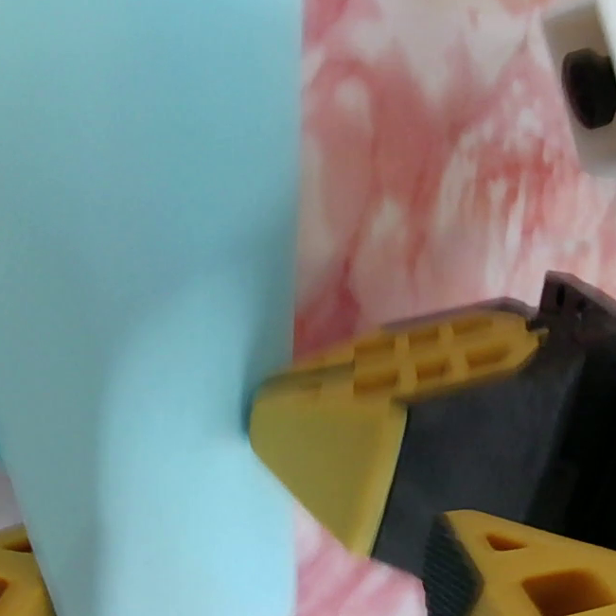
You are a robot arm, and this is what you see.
How far in front of the tool tip does the thin pale-blue paper sheet @ (115, 120) sit along the approach axis, ignoring sideways offset? I need it in m.
0.051 m.
Sideways, where's the thin pale-blue paper sheet @ (115, 120) compared to the fingertips? I need it in m.
0.019 m to the left.
The thin pale-blue paper sheet @ (115, 120) - up or down from the gripper's centerline in the wrist image?
Up.
